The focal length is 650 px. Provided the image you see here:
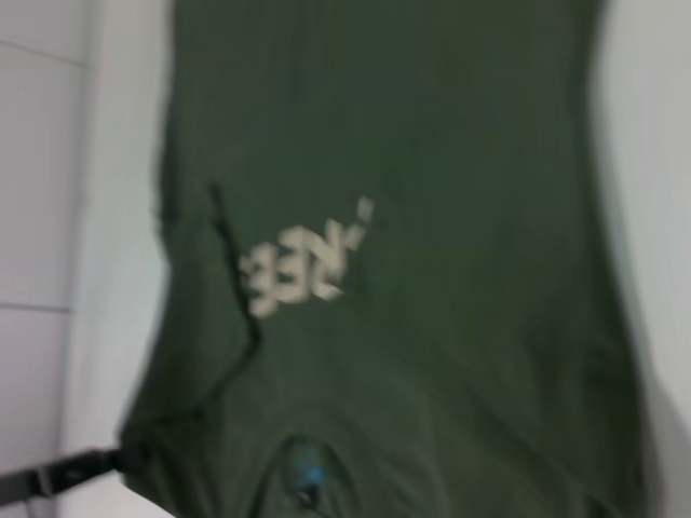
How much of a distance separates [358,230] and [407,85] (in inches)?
3.62

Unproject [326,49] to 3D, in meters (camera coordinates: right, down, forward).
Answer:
(-0.018, -0.152, 0.469)

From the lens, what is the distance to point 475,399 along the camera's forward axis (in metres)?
0.32

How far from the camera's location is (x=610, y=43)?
11.09 inches

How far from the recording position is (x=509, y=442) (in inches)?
11.69

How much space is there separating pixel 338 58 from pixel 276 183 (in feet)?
0.35

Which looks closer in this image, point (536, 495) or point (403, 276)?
point (536, 495)

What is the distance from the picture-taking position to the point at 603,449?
0.26 metres

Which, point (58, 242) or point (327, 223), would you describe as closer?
point (327, 223)

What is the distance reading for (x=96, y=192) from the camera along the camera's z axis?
0.91m

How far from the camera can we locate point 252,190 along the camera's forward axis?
533 millimetres

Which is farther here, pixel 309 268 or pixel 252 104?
pixel 252 104

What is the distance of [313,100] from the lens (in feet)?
1.55

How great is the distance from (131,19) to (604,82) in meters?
0.76

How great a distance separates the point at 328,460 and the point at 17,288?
0.69 meters

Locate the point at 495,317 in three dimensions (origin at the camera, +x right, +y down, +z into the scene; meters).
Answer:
(0.068, 0.027, 0.311)

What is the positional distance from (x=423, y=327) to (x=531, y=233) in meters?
0.08

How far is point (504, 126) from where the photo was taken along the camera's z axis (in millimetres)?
320

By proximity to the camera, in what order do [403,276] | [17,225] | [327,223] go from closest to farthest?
[403,276], [327,223], [17,225]

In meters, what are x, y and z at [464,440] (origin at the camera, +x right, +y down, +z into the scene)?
(0.055, 0.087, 0.317)

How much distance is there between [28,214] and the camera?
94.1cm

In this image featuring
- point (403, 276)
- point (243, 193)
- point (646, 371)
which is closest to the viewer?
point (646, 371)

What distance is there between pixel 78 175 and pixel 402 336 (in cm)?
78.8
